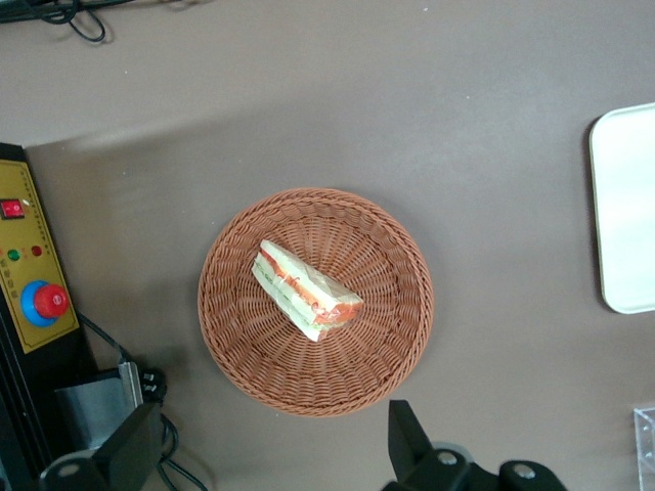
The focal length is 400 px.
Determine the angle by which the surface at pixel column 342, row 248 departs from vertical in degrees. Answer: 85
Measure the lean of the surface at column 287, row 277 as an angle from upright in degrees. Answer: 52
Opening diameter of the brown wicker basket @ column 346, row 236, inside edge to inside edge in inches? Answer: 10.7
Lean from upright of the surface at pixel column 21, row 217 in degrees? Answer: 2
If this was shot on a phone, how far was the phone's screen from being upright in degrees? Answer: 83
